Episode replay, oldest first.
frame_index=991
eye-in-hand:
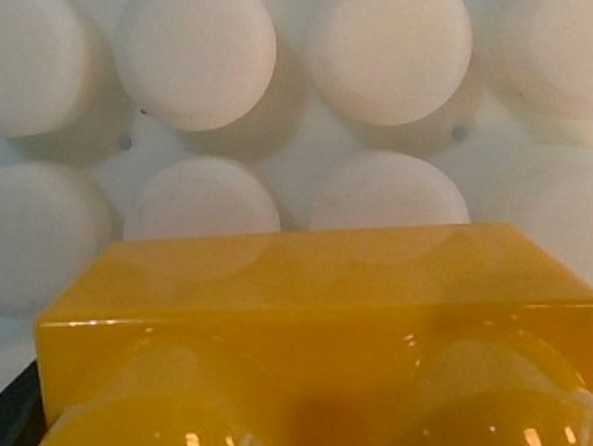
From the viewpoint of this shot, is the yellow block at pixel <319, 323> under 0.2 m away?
Yes
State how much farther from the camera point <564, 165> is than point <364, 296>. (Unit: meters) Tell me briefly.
by 0.043 m
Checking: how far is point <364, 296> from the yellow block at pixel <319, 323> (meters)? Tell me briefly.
About 0.006 m apart.
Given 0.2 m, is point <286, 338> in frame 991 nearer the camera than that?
Yes
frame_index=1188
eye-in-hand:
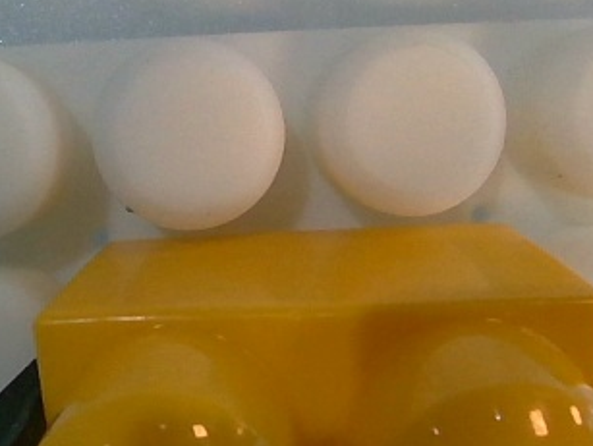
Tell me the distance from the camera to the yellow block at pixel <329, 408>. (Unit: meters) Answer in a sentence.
The camera is 0.080 m from the yellow block at pixel <329, 408>.
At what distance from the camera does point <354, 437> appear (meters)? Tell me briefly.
Depth: 0.080 m.
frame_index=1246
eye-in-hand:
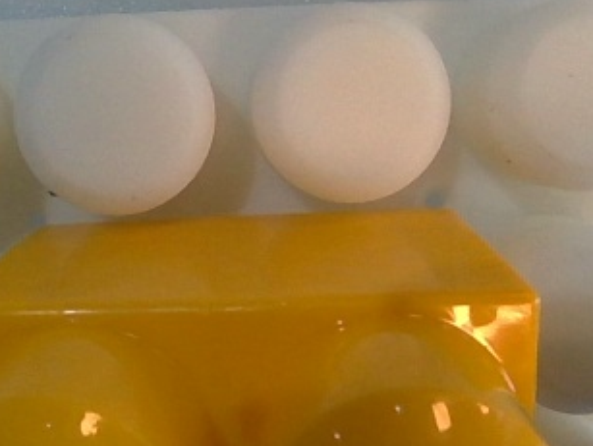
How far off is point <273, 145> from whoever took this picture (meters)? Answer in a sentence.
It's roughly 0.098 m from the lens.
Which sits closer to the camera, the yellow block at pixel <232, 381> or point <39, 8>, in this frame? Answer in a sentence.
The yellow block at pixel <232, 381> is closest.
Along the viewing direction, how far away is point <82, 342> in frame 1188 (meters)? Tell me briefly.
0.078 m.
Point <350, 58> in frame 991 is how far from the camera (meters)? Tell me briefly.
About 0.117 m.
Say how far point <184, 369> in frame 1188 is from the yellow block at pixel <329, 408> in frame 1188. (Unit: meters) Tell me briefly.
Approximately 0.018 m.
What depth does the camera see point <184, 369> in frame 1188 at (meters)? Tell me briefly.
0.071 m from the camera.
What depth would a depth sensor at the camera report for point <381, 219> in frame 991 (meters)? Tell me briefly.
Roughly 0.121 m from the viewpoint.
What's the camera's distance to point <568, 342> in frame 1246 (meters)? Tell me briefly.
Roughly 0.100 m.
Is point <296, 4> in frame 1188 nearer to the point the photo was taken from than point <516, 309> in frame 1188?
No
